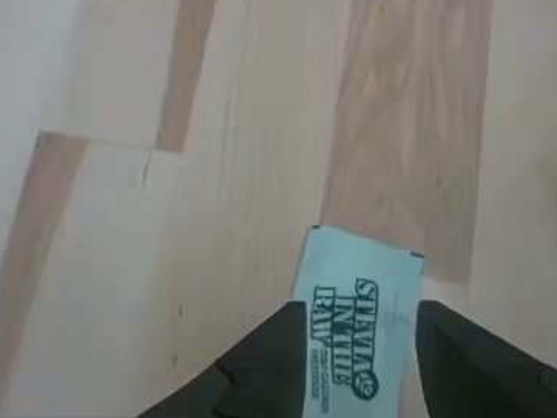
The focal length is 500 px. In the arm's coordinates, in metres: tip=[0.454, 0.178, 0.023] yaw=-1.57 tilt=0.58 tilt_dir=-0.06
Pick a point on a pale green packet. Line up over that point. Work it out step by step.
Pale green packet: pixel (360, 276)
Going straight down, the gripper lands at: (349, 323)
Gap right in the image ≈ 0.003 m
Gap up in the image ≈ 0.013 m
Image right, in the arm's axes = (cos(yaw), sin(yaw)) = (cos(-1.57), sin(-1.57)) = (0.001, -1.000)
Image up, in the arm's axes = (-sin(yaw), cos(yaw)) = (1.000, 0.001)
Move = gap right * image right + gap up * image up = 0.003 * (0.001, -1.000) + 0.013 * (1.000, 0.001) = (0.013, -0.003) m
Goal = tip + move = (0.454, 0.178) + (0.013, -0.003) = (0.467, 0.175) m
Distance to move = sqrt(0.013^2 + (-0.003)^2) = 0.013 m
Lined up before moving (within 0.02 m)? 0.013 < 0.02, so yes
